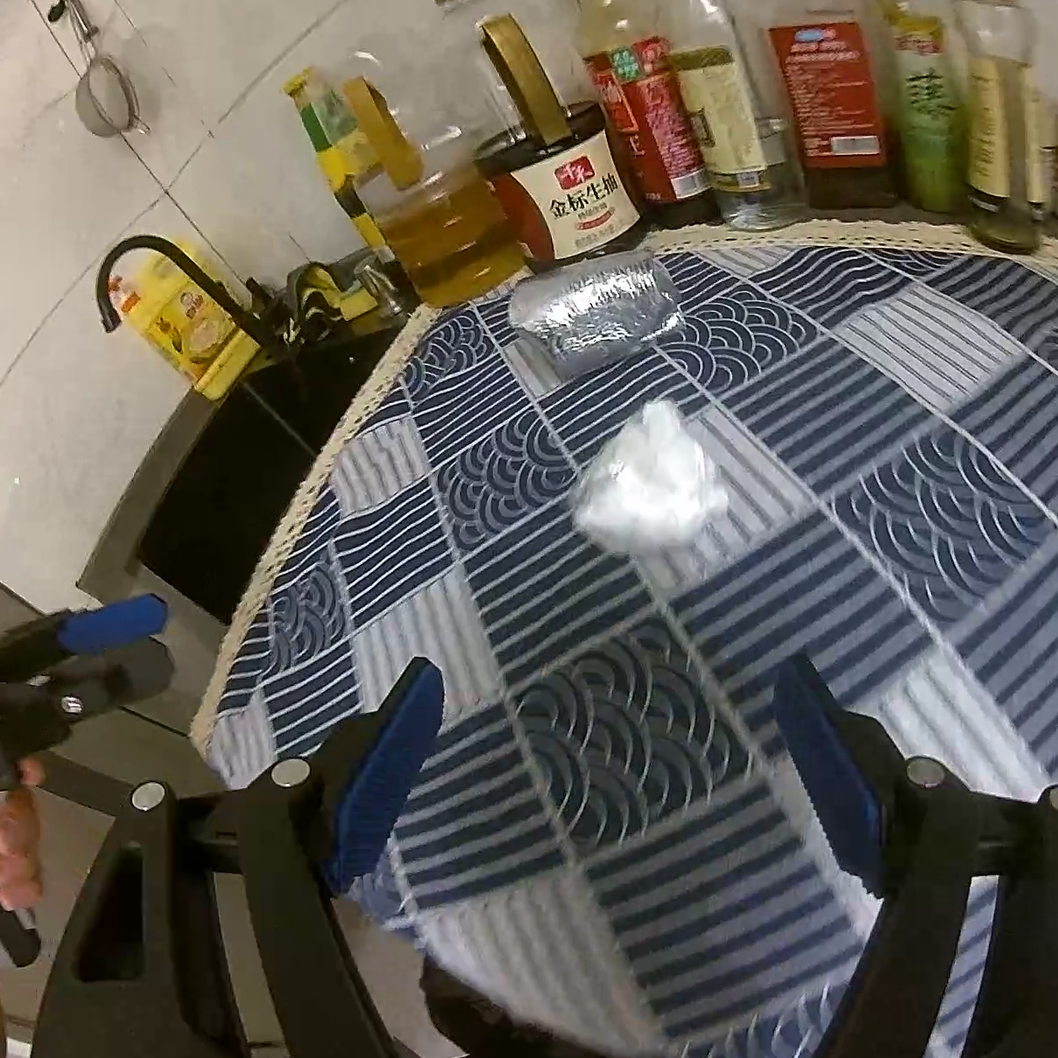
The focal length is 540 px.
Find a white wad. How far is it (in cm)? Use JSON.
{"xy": [650, 487], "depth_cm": 18.9}
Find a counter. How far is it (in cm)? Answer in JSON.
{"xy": [1005, 491], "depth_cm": 16.9}
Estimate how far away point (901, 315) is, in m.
0.234
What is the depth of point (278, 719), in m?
0.244
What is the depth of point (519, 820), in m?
0.176
